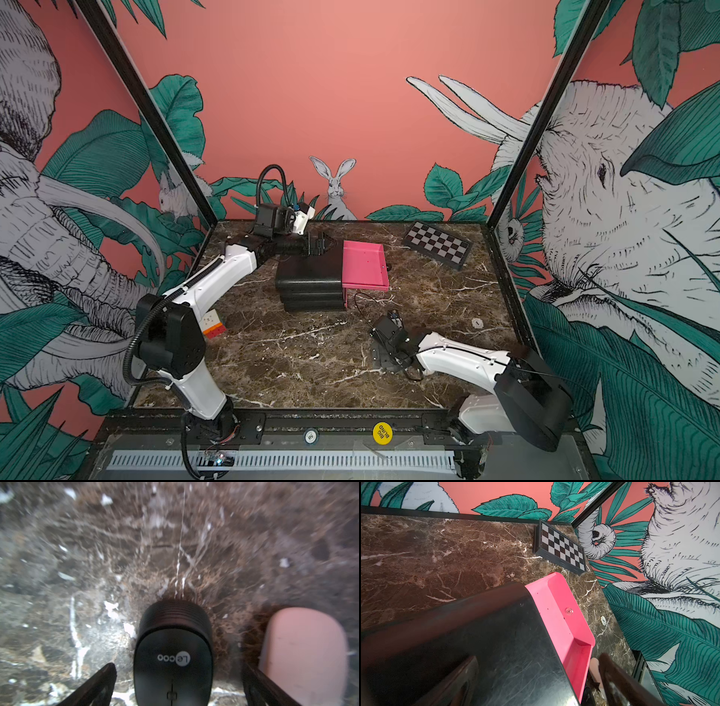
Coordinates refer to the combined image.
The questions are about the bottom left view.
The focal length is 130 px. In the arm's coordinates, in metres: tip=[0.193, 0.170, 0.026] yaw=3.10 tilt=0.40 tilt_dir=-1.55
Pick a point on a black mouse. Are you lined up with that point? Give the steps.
Black mouse: pixel (172, 652)
Going straight down, the gripper lands at: (178, 668)
Error right in the picture: about -0.003 m
Error up in the picture: about 0.020 m
Picture right, in the arm's axes = (cos(yaw), sin(yaw)) = (cos(3.10), sin(3.10)) = (-0.999, 0.042)
Picture up, in the arm's axes = (-sin(yaw), cos(yaw)) = (-0.042, -0.999)
Move = error right * picture right + error up * picture up = -0.003 * (-0.999, 0.042) + 0.020 * (-0.042, -0.999) = (0.002, -0.020) m
Target = tip + move = (0.193, 0.170) + (0.002, -0.020) = (0.195, 0.150) m
Length of the move = sqrt(0.002^2 + (-0.020)^2) = 0.02010 m
Lined up (within 0.02 m)? 0.02010 >= 0.02, so no
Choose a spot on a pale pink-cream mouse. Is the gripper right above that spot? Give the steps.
Pale pink-cream mouse: pixel (303, 652)
Going straight down, the gripper lands at: (178, 668)
Error right in the picture: about 0.091 m
Error up in the picture: about 0.014 m
Picture right, in the arm's axes = (cos(yaw), sin(yaw)) = (cos(3.10), sin(3.10)) = (-0.999, 0.042)
Picture up, in the arm's axes = (-sin(yaw), cos(yaw)) = (-0.042, -0.999)
Move = error right * picture right + error up * picture up = 0.091 * (-0.999, 0.042) + 0.014 * (-0.042, -0.999) = (-0.091, -0.010) m
Target = tip + move = (0.193, 0.170) + (-0.091, -0.010) = (0.102, 0.160) m
Length of the move = sqrt((-0.091)^2 + (-0.010)^2) = 0.092 m
Lined up (within 0.02 m)? 0.092 >= 0.02, so no
